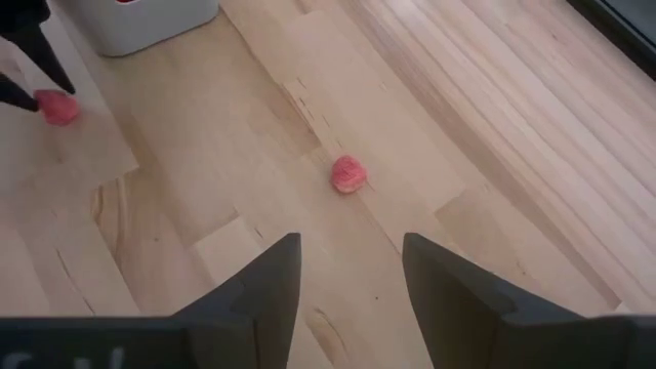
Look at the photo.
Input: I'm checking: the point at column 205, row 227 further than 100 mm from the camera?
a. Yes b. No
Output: a
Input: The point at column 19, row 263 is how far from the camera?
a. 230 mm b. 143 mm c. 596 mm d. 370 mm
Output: a
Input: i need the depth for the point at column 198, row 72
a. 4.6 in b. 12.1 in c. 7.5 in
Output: b
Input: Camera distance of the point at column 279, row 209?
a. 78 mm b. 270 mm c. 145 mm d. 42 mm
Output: b
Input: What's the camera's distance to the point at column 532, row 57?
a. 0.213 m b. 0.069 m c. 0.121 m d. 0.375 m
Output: d
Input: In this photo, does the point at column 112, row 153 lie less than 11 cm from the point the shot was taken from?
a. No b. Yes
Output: a
